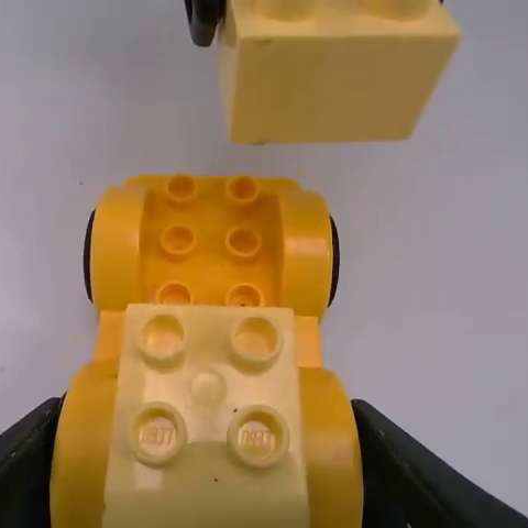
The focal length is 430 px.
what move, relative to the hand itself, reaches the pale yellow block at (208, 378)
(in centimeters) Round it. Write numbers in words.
Right by zero centimetres / up by two centimetres / back by one centimetre.
